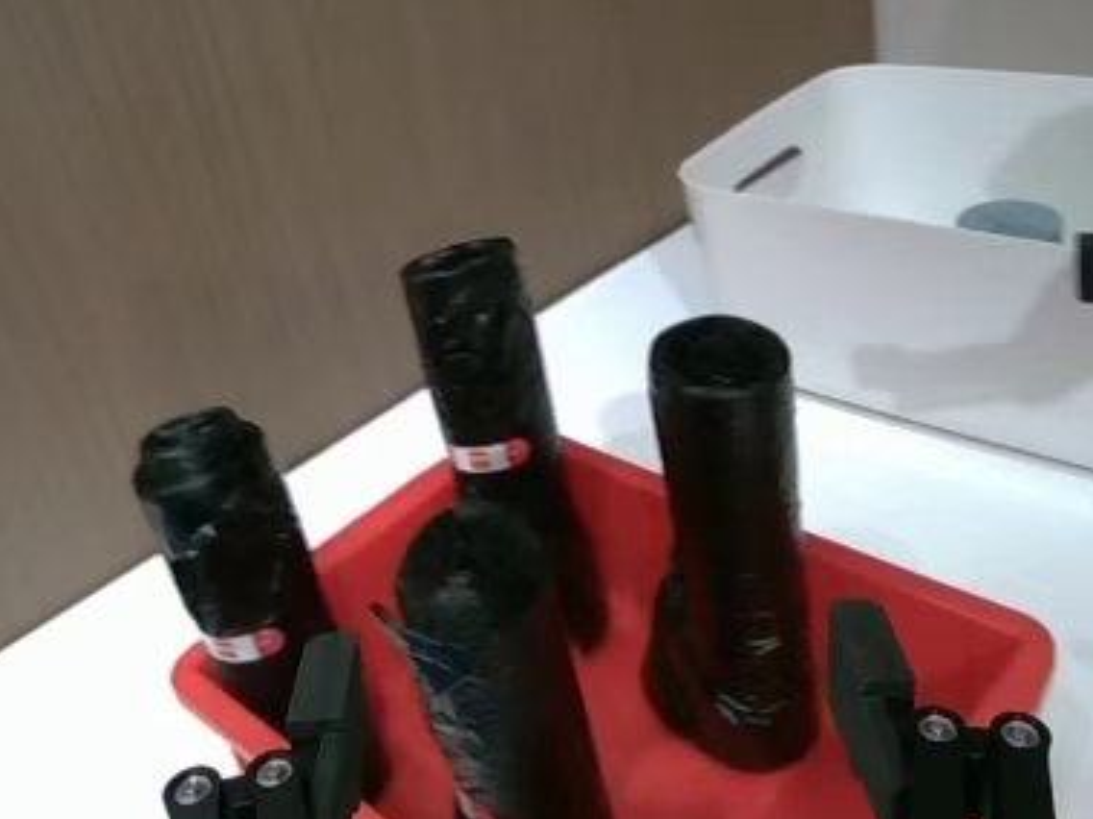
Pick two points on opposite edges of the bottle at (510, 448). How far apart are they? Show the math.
Real size ≈ 4.1 cm
Opposite edges: (454, 463), (557, 436)
Size in the image = √((557 − 454)² + (463 − 436)²) = 106 px
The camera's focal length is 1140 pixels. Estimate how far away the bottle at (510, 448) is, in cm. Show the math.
Distance from the camera = focal length × real size / size in the image = 1140 × 4.1 / 106 = 44.1 cm
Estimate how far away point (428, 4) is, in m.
0.610
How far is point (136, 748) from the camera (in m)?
0.457
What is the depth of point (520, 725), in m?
0.268
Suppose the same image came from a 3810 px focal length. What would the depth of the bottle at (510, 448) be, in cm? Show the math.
Distance from the camera = focal length × real size / size in the image = 3810 × 4.1 / 106 = 147.4 cm
